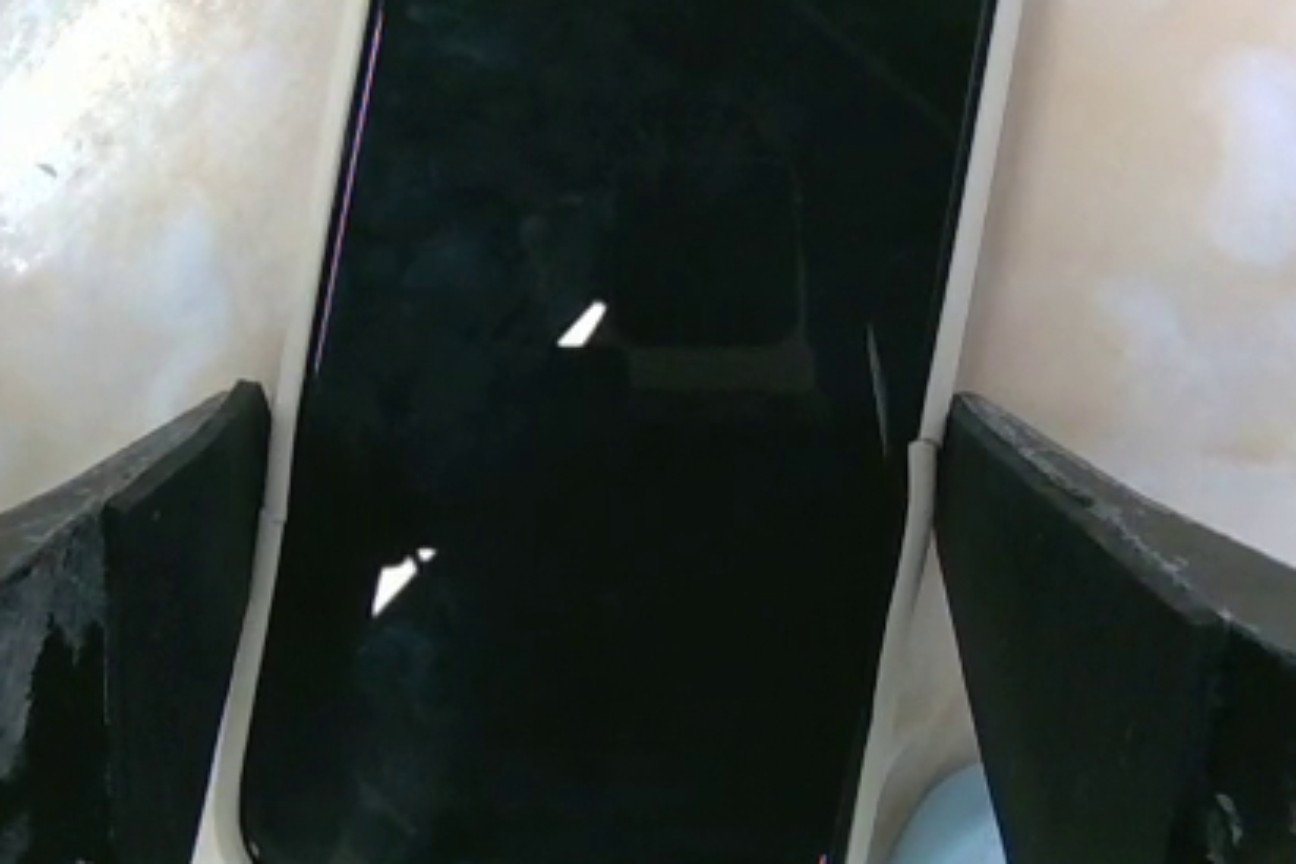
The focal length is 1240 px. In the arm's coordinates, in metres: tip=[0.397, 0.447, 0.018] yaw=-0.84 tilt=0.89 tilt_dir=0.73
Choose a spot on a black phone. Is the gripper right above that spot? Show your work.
Black phone: at (635, 279)
Where the gripper would land: (602, 424)
Error right in the image ≈ 0.004 m
Error up in the image ≈ 0.018 m
Image right, in the arm's axes = (cos(yaw), sin(yaw)) = (cos(-0.84), sin(-0.84)) = (0.667, -0.745)
Image up, in the arm's axes = (-sin(yaw), cos(yaw)) = (0.745, 0.667)
Move = error right × image right + error up × image up = 0.004 × (0.667, -0.745) + 0.018 × (0.745, 0.667) = (0.016, 0.009) m
Goal = tip + move = (0.397, 0.447) + (0.016, 0.009) = (0.413, 0.456) m
Length of the move = √(0.016² + 0.009²) = 0.018 m
Lined up (within 0.02 m)? 0.018 < 0.02, so yes
